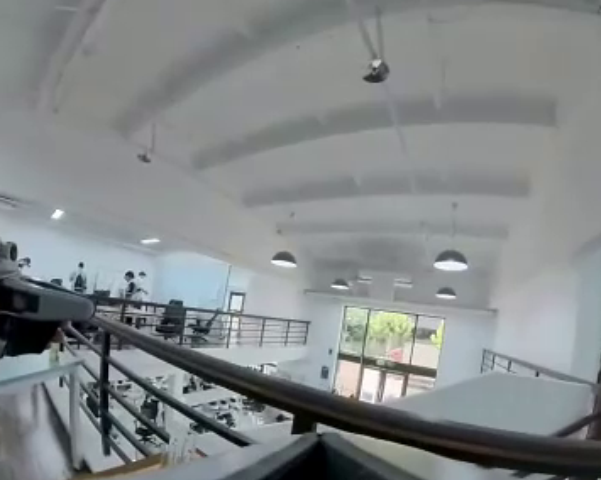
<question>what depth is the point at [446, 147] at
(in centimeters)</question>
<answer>Roughly 323.8 cm from the viewpoint.</answer>
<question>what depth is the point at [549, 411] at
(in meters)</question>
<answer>It's roughly 0.957 m from the lens.</answer>
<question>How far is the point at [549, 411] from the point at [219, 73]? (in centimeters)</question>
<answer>417.2 cm or so.</answer>
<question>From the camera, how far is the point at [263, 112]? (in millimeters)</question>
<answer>3410 mm, roughly.</answer>
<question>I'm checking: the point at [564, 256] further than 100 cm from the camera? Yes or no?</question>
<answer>Yes.</answer>
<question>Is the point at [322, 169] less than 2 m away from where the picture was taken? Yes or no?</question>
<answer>No.</answer>
